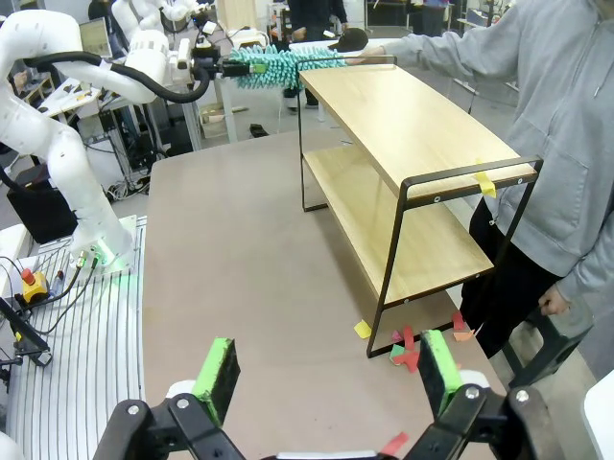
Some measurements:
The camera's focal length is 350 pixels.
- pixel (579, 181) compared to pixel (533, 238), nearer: pixel (579, 181)
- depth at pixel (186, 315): 633 mm
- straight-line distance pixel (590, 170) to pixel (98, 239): 1185 mm
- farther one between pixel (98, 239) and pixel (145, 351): pixel (98, 239)
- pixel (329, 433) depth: 473 mm
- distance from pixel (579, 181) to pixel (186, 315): 809 mm
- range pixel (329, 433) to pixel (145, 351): 365 mm
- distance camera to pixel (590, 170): 483 mm
